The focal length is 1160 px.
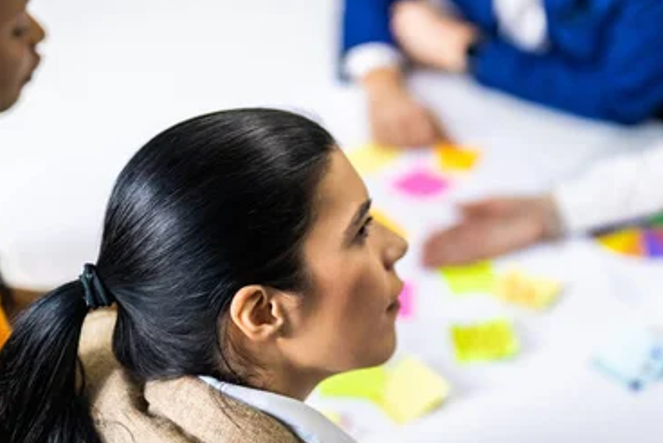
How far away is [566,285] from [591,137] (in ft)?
1.20

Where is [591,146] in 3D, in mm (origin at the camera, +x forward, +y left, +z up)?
(1763, -400, 115)

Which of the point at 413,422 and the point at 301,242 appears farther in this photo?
the point at 413,422

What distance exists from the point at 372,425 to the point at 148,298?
0.44 meters

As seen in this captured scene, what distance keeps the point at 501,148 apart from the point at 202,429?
926mm

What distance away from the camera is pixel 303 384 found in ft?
3.58

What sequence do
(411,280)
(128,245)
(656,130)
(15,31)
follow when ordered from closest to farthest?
(128,245)
(15,31)
(411,280)
(656,130)

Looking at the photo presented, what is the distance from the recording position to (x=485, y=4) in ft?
6.64

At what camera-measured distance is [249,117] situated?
98 cm

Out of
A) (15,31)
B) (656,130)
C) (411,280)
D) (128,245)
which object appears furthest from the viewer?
(656,130)

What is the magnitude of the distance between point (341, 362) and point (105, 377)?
210 mm

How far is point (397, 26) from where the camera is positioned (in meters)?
2.02

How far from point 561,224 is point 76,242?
0.66 meters

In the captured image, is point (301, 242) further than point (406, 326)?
No

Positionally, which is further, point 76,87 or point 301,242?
point 76,87

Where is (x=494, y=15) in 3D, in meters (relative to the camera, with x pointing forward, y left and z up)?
(2.03, -0.29, 0.37)

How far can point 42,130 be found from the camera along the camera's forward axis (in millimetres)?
1833

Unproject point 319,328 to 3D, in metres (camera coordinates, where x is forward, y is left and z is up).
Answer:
(1.04, 0.01, -0.10)

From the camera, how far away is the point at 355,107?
73.4 inches

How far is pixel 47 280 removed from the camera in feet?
5.11

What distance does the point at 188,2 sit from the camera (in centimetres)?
215

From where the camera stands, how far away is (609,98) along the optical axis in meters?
1.77

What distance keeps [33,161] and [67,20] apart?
16.7 inches
